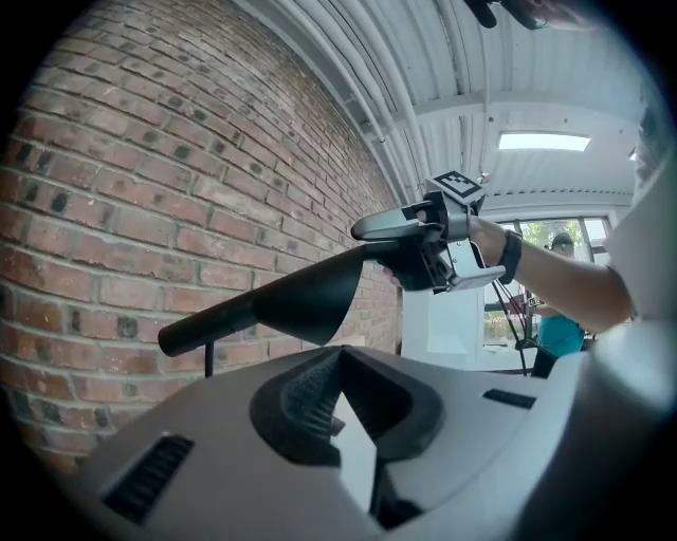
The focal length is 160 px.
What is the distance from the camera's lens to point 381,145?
119.4 centimetres

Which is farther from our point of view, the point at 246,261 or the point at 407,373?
the point at 246,261

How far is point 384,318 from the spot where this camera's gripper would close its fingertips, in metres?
1.137

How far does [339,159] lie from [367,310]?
849mm

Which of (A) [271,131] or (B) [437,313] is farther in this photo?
(B) [437,313]

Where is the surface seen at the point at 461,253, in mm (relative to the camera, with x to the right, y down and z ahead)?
(135, -19, 152)

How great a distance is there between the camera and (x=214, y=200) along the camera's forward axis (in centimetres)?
27.9

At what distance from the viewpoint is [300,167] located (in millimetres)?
508

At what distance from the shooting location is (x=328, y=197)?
2.114ft

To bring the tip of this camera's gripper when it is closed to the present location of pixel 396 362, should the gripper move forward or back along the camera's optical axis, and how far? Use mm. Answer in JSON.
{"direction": "back", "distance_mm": 30}

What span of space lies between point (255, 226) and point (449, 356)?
1.691 meters

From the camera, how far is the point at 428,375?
0.063m

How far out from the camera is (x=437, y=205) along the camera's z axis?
0.168 metres

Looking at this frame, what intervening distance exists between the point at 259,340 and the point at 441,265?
0.411 metres

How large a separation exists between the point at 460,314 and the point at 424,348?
1276mm

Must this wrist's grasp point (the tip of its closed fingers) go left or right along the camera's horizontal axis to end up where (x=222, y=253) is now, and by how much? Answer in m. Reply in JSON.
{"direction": "left", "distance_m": 0.259}

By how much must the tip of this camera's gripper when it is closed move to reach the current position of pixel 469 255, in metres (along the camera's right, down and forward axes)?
(0.135, -0.070, 0.038)

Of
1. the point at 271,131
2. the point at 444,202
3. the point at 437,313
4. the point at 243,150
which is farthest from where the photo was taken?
the point at 437,313

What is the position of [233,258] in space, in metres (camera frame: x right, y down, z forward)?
(-0.238, -0.027, 0.318)

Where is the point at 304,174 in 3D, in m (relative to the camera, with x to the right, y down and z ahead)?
(-0.129, -0.347, 0.521)

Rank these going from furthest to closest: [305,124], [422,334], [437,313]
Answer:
[437,313] → [422,334] → [305,124]

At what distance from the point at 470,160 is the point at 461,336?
242.1 centimetres

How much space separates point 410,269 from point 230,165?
45.2 centimetres

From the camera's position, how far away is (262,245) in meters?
0.385

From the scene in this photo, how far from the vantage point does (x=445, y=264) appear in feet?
0.520

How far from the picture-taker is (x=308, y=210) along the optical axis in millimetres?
537
